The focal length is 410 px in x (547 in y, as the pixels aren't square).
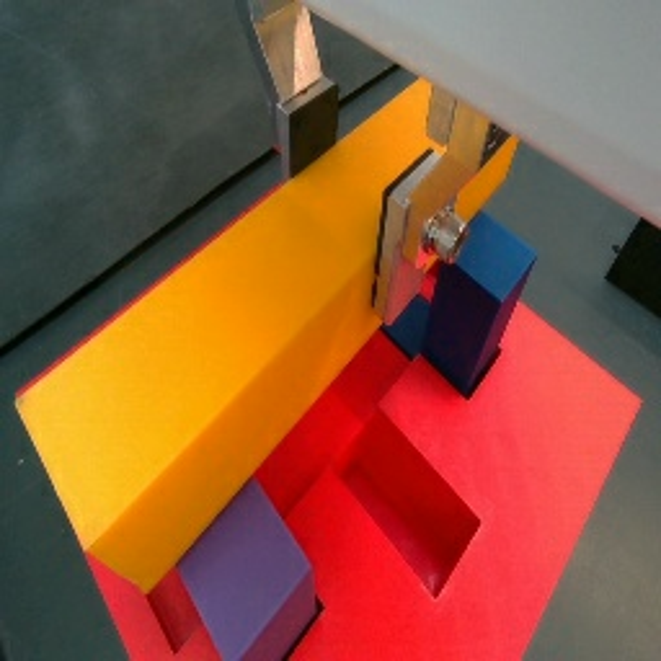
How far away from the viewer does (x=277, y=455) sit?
0.668 feet

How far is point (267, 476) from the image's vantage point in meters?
0.198

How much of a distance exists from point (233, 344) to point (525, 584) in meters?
0.145

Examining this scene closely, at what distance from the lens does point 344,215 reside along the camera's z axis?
128mm

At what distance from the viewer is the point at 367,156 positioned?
0.144m

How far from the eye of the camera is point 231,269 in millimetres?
116

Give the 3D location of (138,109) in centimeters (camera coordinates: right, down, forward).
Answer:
(-14.7, -13.4, 32.0)

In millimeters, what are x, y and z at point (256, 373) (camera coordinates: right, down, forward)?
(-16, 7, 100)

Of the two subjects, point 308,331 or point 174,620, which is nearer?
point 308,331

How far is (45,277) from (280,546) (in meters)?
0.268

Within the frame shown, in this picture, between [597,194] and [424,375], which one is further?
[597,194]

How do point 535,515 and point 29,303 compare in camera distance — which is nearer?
point 535,515

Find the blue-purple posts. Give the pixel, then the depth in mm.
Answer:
(476, 300), 172 mm

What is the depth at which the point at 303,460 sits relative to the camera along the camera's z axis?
0.664ft

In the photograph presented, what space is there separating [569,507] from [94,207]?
1.112 ft

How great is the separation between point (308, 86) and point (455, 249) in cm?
6.5

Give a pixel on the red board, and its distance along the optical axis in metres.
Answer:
(584, 440), 0.194 metres

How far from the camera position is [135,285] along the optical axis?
0.315 metres

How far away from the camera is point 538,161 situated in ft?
1.246
